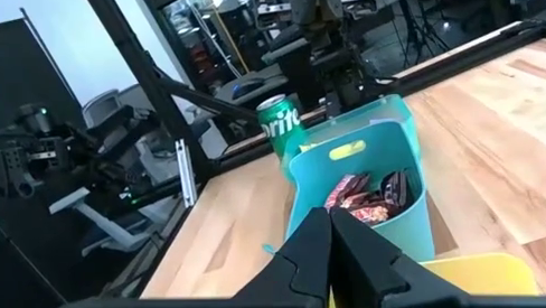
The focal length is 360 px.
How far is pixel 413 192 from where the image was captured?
0.365 meters

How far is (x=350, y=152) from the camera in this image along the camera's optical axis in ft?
1.473

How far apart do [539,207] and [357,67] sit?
0.463 m

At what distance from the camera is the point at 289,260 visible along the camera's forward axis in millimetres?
71

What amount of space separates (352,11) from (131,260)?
2610 millimetres

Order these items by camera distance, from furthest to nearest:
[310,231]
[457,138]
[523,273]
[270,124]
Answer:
[270,124]
[457,138]
[523,273]
[310,231]

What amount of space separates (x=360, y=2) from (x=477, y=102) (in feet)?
0.770

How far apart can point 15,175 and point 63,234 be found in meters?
1.876

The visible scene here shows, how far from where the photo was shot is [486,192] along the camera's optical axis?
355mm

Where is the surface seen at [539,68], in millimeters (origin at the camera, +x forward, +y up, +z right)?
(537, 133, 416)

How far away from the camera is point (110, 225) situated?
6.208 feet

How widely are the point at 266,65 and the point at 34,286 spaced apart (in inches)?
70.79

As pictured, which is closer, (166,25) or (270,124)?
(270,124)

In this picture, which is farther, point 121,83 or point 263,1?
point 121,83

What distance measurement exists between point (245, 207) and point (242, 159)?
0.224 metres

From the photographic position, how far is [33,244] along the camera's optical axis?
2.158m

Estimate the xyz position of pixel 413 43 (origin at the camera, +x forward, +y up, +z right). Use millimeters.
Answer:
(3500, 1093, 1386)

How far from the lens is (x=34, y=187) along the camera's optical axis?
69.6cm

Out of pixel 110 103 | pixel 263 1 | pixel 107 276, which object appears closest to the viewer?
pixel 263 1

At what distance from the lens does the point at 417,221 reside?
0.265 meters

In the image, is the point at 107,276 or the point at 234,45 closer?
the point at 107,276

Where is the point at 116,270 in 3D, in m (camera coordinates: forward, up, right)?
(2.571, -0.807, -1.078)

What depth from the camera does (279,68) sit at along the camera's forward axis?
130.0 cm
